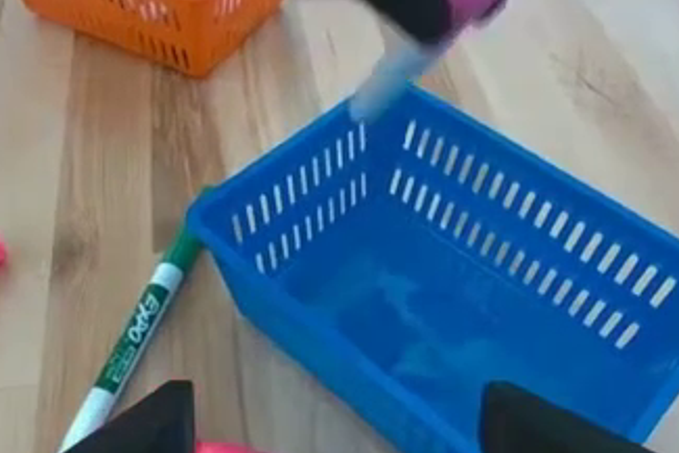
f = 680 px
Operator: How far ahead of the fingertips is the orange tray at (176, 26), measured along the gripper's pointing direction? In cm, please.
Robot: 26.7 centimetres.
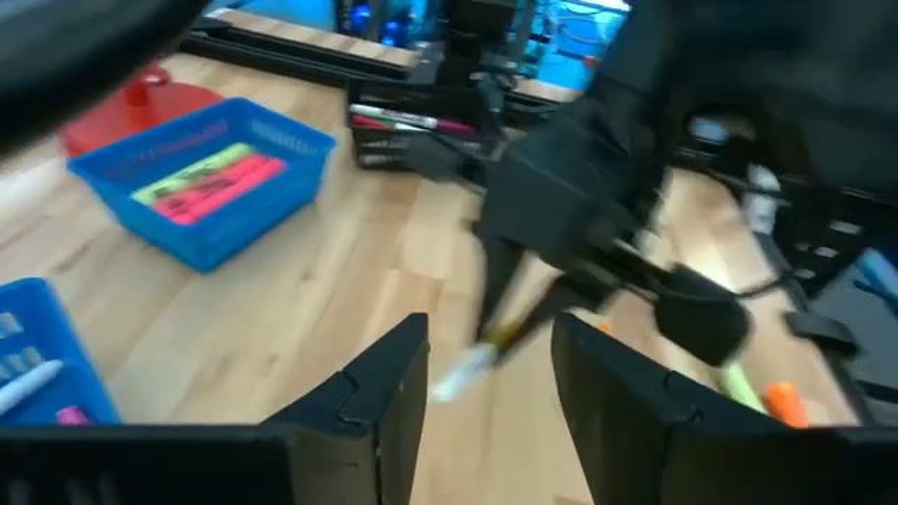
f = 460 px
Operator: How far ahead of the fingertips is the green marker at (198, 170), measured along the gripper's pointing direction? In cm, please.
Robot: 27.6 centimetres.
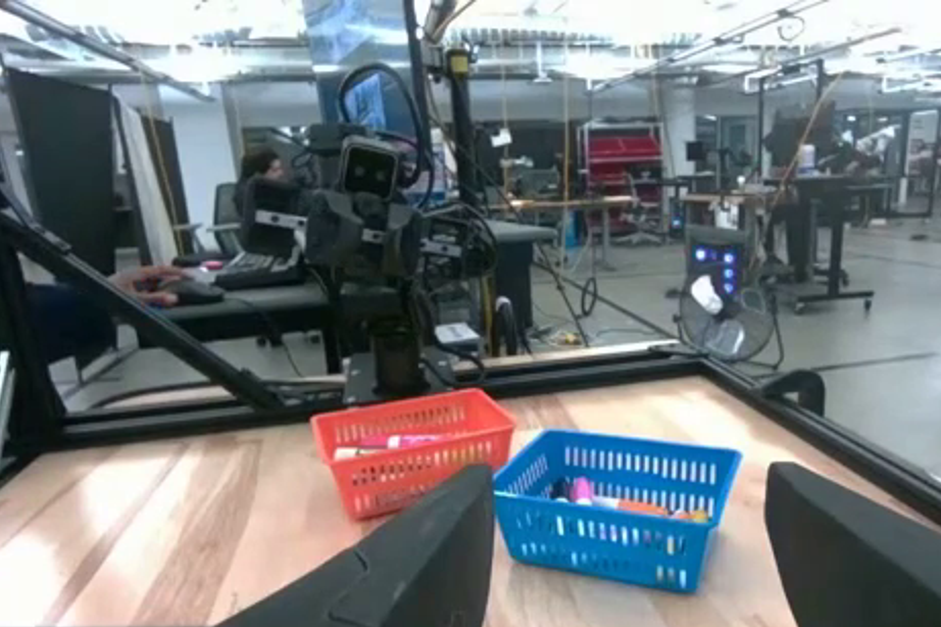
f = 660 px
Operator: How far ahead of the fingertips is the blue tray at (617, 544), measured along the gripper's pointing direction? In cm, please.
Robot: 24.5 centimetres.
